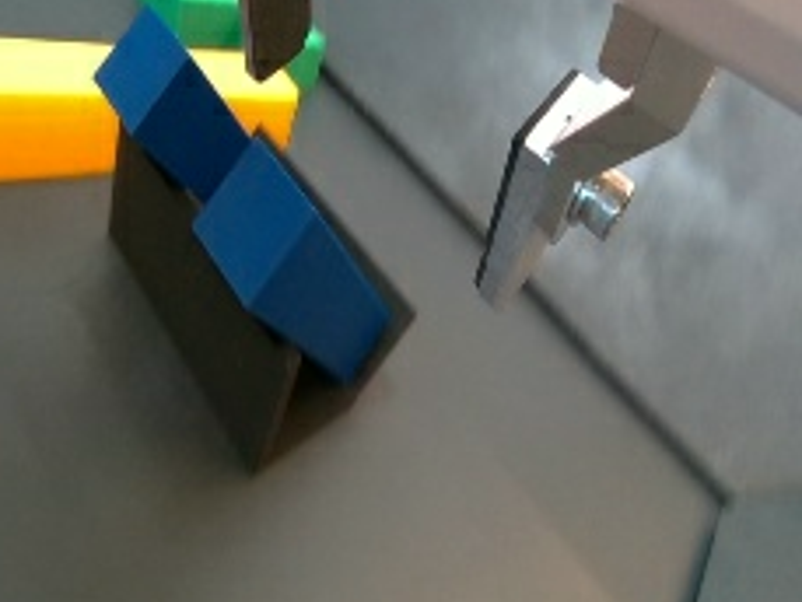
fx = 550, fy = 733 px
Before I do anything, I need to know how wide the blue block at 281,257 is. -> about 3.3 cm
